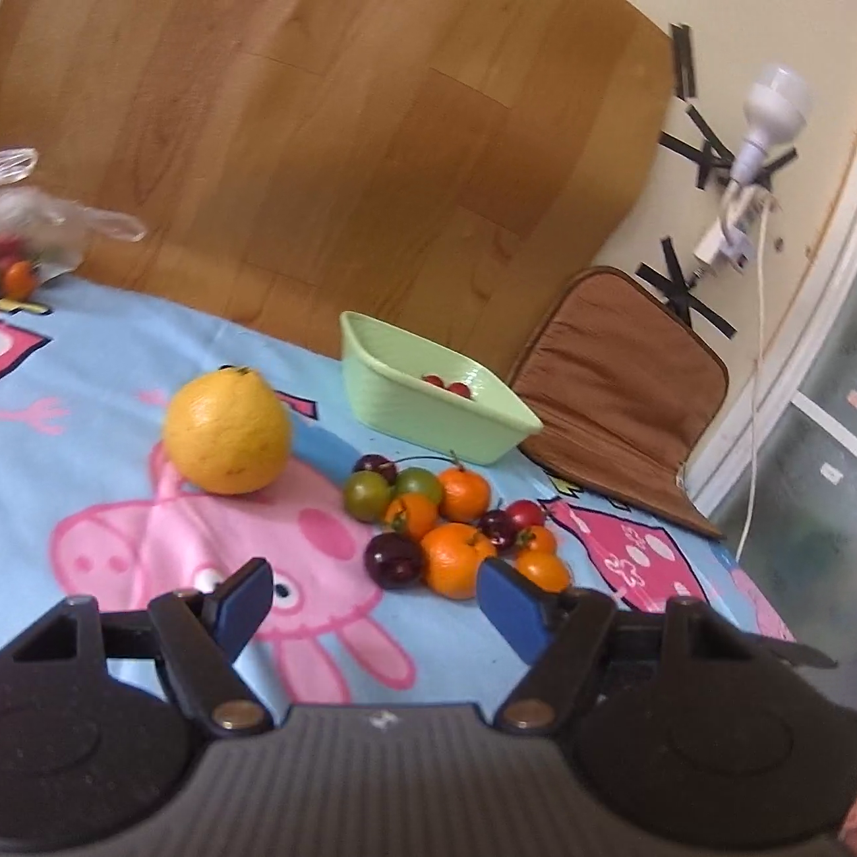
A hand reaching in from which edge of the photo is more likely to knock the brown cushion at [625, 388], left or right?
right
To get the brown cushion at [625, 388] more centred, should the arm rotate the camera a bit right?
yes
